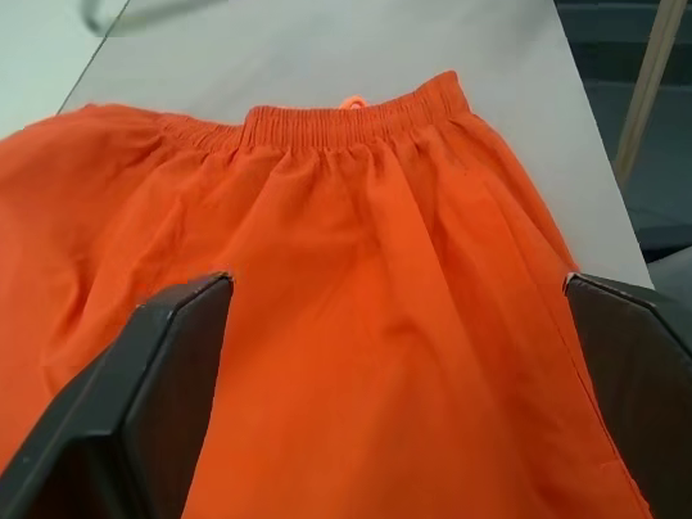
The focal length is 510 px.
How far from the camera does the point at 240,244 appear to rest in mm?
225

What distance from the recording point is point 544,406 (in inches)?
6.66

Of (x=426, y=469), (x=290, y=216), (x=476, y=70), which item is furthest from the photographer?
(x=476, y=70)

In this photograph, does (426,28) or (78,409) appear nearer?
(78,409)

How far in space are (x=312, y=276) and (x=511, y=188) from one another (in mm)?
99

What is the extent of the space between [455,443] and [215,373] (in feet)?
0.362

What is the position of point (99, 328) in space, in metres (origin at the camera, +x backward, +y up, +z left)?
(-0.214, -0.029, 0.104)

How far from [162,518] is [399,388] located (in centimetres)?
12.8

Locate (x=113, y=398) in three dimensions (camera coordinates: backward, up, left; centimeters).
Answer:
(-6.2, -1.7, 2.9)

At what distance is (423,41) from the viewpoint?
13.70 inches

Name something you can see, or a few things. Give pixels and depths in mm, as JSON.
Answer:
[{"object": "gathered waistband", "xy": [352, 123], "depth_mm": 272}]

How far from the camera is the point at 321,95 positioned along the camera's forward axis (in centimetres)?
32.9

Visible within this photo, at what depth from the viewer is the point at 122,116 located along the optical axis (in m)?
0.296

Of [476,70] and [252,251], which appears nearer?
[252,251]

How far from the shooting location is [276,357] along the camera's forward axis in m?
0.207

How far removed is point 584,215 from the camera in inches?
9.22

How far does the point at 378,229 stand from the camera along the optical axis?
22.7 centimetres

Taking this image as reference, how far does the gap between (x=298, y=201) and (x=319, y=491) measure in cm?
12.7
